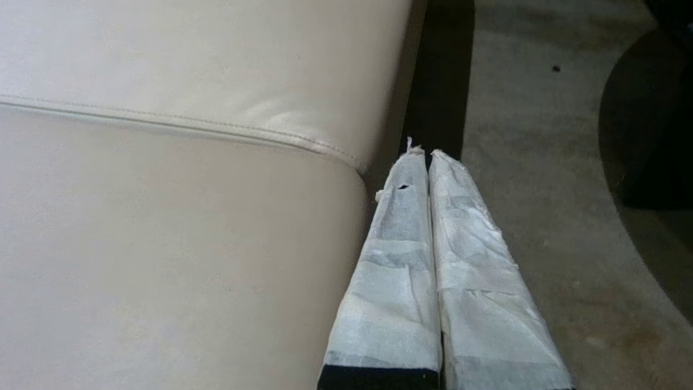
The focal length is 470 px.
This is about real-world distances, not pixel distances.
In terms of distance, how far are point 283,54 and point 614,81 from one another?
86.0cm

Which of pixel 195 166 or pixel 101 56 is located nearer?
pixel 195 166

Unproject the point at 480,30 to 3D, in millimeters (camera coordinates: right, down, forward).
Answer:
(319, -392, 1091)

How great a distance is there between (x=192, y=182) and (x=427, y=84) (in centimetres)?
74.1

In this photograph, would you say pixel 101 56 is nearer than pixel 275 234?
No

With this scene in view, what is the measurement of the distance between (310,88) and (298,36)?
2.66 inches

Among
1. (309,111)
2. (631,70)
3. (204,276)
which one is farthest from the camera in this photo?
(631,70)

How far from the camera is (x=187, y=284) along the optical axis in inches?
12.34

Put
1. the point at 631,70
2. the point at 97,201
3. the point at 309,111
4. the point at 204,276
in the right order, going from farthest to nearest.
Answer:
the point at 631,70 → the point at 309,111 → the point at 97,201 → the point at 204,276

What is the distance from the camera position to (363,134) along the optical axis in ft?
1.296

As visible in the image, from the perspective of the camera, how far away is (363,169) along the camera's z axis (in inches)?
15.27

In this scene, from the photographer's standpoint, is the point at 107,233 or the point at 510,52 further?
the point at 510,52

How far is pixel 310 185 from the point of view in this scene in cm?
36.2

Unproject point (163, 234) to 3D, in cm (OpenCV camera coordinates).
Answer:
(-12.7, 2.8, 33.6)

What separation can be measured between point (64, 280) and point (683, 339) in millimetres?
822

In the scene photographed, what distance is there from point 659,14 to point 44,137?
1.926ft

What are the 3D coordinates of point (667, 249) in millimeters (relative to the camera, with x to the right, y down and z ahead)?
(559, 96, 773)

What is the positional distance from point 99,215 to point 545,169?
769 mm

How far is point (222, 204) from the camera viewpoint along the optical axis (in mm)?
350

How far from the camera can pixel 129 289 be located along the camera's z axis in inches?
12.25

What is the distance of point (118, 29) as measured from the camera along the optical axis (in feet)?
1.511

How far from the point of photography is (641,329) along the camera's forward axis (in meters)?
0.704

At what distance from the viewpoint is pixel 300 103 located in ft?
1.318
